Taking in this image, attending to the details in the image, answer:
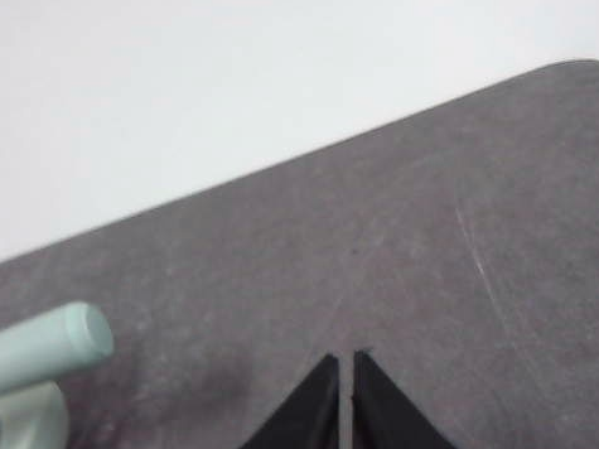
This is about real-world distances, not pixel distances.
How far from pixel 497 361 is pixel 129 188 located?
20.97 inches

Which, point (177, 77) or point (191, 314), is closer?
point (191, 314)

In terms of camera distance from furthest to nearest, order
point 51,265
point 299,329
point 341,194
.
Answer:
1. point 51,265
2. point 341,194
3. point 299,329

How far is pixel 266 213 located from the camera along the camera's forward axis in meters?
0.605

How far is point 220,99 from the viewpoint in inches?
27.46

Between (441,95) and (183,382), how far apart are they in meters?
0.508

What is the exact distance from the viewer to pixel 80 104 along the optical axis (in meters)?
0.682

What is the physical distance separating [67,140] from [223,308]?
13.81 inches

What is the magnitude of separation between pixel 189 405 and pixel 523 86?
0.565 metres

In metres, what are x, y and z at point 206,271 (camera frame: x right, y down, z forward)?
(-0.086, 0.044, 0.534)

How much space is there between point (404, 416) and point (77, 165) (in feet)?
2.248

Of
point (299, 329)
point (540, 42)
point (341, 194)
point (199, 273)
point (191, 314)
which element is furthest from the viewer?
point (540, 42)

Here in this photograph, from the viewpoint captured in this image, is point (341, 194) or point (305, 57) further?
point (305, 57)

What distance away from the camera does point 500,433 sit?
27.7 centimetres

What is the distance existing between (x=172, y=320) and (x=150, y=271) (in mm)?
110

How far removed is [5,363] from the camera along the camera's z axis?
0.263 m

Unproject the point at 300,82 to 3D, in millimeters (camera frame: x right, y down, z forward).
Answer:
(2, -174, 702)

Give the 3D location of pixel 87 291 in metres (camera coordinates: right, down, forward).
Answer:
(-0.206, 0.066, 0.573)

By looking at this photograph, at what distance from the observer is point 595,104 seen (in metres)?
0.587

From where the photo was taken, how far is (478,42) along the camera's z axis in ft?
2.337

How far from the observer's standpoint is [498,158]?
1.797 ft

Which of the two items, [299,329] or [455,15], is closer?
[299,329]

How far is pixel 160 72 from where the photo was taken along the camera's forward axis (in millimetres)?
679
